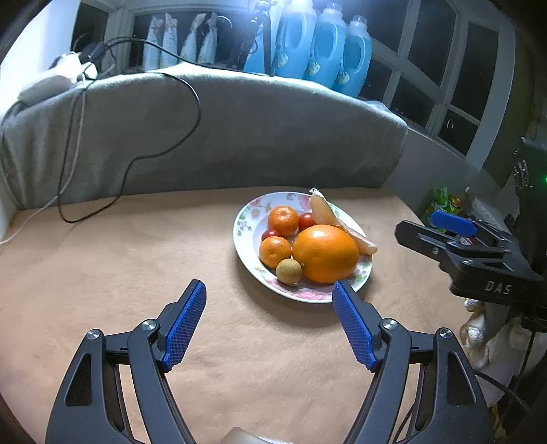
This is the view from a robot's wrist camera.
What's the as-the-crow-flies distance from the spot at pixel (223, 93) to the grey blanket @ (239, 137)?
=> ~7.3 centimeters.
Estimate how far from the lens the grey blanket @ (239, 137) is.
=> ~29.1 centimeters.
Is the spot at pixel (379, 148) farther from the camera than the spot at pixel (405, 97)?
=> Nope.
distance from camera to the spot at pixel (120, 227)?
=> ~23.9 centimeters.
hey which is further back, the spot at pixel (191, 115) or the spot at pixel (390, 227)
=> The spot at pixel (390, 227).
